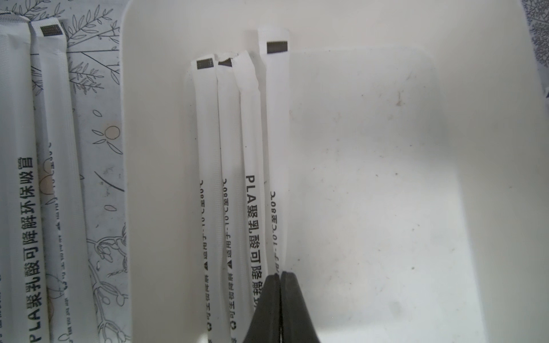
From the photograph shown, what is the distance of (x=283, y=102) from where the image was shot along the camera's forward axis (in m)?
0.110

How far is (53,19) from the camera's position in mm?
116

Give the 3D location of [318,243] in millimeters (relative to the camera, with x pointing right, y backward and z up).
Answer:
(23, -108, -37)

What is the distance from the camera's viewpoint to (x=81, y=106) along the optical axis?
0.113 m

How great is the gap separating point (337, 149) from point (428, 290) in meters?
0.091

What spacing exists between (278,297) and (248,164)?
0.200 ft

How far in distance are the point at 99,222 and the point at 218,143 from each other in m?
0.078

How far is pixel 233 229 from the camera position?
0.341 ft

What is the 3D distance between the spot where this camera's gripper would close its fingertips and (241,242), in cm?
2.6

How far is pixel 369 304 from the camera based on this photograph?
0.107 meters

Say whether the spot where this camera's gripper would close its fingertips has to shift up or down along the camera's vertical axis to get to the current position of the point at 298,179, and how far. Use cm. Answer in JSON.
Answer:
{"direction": "up", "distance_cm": 4.7}

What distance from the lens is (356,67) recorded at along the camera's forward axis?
11.7cm

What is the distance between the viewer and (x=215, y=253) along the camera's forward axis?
0.339 feet

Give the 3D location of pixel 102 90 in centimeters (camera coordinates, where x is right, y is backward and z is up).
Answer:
(-10.4, -11.5, 4.6)

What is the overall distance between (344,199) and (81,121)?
6.23 inches

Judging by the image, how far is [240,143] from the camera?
108 millimetres

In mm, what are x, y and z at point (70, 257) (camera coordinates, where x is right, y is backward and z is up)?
(-113, -105, -43)

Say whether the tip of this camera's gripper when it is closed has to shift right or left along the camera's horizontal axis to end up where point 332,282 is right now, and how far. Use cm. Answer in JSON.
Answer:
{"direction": "right", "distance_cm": 3.0}

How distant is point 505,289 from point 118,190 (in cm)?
23.0

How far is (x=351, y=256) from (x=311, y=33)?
0.120 meters

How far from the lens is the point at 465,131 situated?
0.116 metres

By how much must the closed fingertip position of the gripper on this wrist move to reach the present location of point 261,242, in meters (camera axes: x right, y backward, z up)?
(-0.009, -0.008, 0.015)
